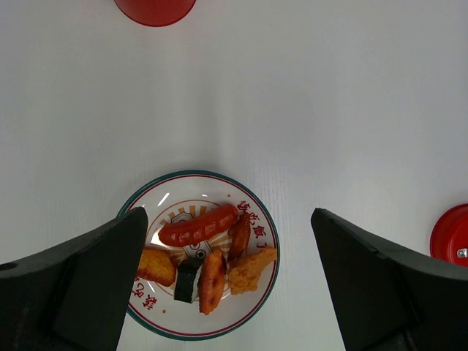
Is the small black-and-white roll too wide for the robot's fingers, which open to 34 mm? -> no
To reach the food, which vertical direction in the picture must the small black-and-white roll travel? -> up
